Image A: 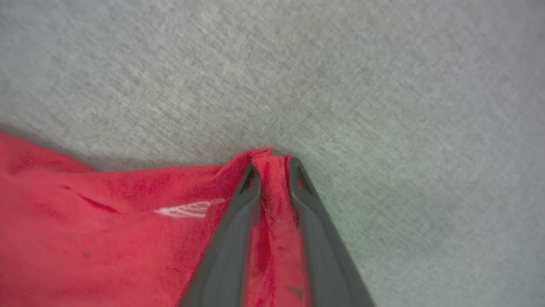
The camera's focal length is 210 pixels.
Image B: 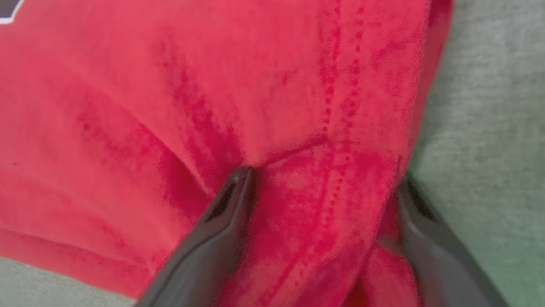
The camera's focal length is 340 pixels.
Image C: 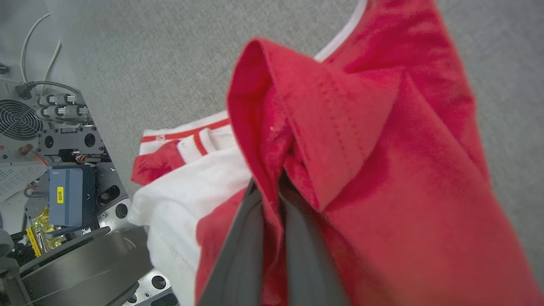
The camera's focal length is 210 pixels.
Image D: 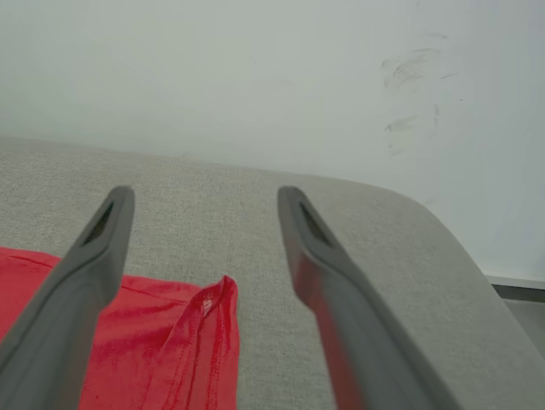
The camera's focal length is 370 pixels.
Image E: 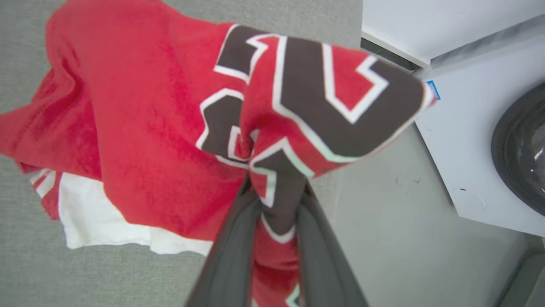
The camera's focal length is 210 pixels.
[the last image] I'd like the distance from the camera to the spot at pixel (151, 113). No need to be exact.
Approximately 10 cm
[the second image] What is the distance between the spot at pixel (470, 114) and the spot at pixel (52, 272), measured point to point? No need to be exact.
Approximately 20 cm
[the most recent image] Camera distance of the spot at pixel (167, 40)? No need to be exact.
Approximately 10 cm
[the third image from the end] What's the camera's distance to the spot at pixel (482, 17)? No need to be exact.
Approximately 9 cm
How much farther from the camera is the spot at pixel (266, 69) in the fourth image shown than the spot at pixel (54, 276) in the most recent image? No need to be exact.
42 cm
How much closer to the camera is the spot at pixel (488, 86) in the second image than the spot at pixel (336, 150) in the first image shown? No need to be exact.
2 cm
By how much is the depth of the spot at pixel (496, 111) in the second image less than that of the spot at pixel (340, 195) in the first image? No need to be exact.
3 cm
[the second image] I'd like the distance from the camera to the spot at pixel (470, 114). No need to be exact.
Approximately 8 cm
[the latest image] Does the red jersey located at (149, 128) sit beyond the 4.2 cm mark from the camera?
Yes
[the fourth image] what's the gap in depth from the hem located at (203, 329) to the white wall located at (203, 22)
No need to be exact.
Approximately 26 cm
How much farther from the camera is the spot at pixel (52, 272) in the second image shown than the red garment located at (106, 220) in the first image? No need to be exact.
9 cm
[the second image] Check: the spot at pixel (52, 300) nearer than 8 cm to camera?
No
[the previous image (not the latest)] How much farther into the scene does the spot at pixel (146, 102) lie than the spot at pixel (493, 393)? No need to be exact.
Approximately 28 cm
